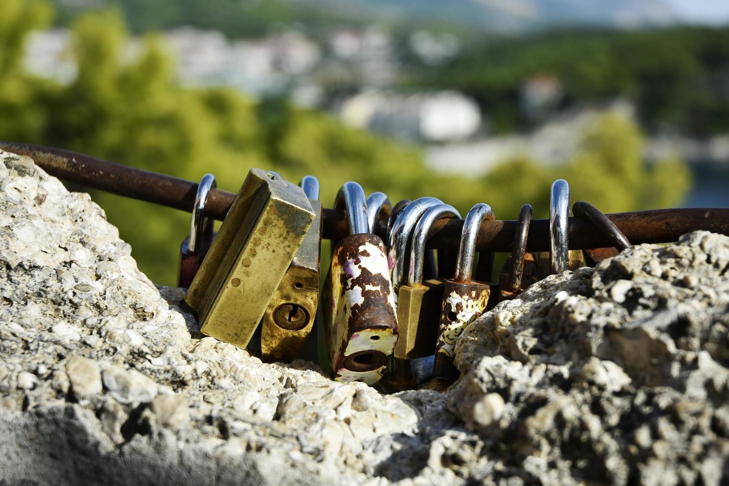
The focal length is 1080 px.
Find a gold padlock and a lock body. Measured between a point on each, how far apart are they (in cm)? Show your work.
Gold padlock: pixel (296, 292), depth ≈ 36.6 cm
Lock body: pixel (249, 256), depth ≈ 35.1 cm
Difference in the image plane ≈ 1.9 cm
Depth difference = 36.6 - 35.1 = 1.5 cm
Straight-line distance = √(difference in the image plane² + depth difference²) = √(1.9² + 1.5²) = 2.4 cm
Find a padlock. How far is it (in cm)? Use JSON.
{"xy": [358, 297], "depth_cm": 36.5}
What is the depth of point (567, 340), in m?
0.321
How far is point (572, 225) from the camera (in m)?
0.372
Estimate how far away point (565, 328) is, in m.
0.323
